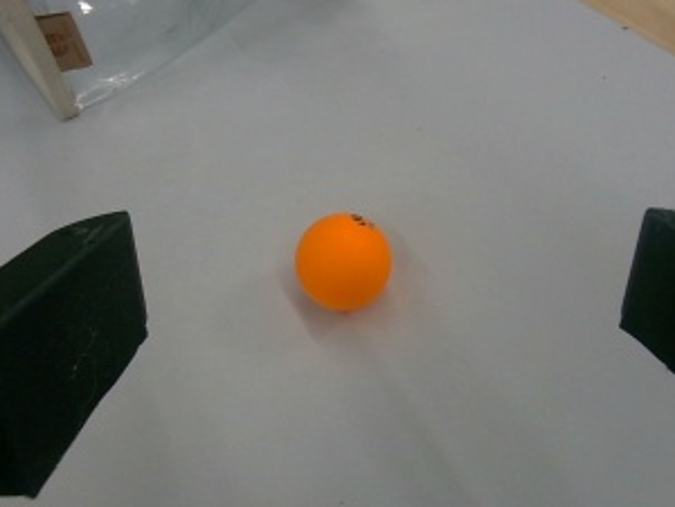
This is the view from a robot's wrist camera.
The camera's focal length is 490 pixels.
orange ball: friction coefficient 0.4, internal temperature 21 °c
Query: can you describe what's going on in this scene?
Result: an orange ball with some dark printing on it sits on a plain light grey surface, between two dark gripper fingers. in the top left there's some clear plastic with a brown patch and a pale strip next to it, and a bit of something tan shows in the top right corner.
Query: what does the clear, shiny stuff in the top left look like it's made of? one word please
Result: plastic
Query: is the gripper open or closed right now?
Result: it's open
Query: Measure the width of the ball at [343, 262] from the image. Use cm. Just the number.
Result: 3.9
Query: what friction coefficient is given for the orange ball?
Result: the orange ball's friction coefficient is given as 0.4.
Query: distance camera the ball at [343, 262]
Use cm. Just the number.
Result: 18.8
